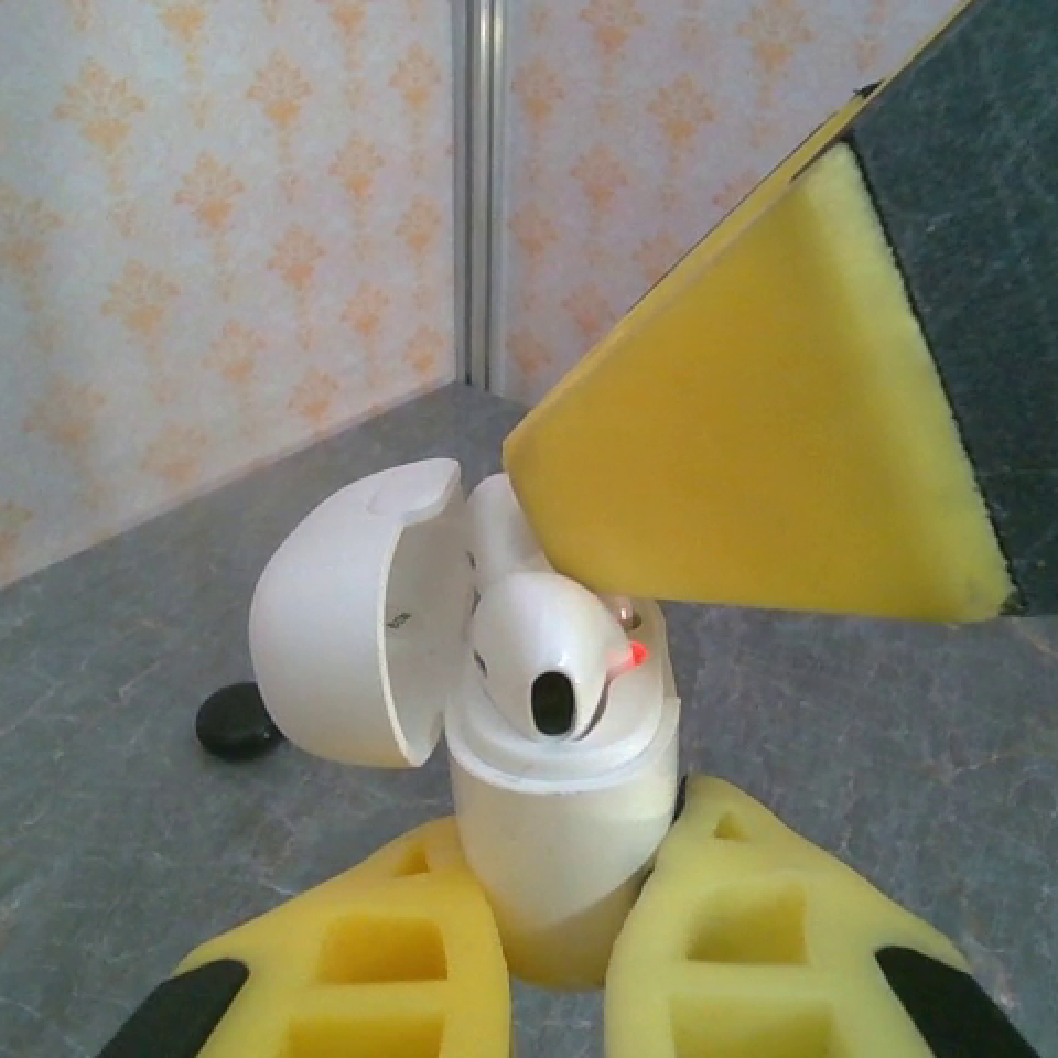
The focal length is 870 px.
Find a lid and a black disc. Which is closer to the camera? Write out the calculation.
Lid: pixel (364, 596), depth ≈ 8.1 cm
Black disc: pixel (236, 728), depth ≈ 47.4 cm
Comparison: 8.1 < 47.4
Closer to the camera: lid
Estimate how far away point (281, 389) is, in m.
0.749
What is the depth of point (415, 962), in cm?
7.5
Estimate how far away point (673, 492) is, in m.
0.071
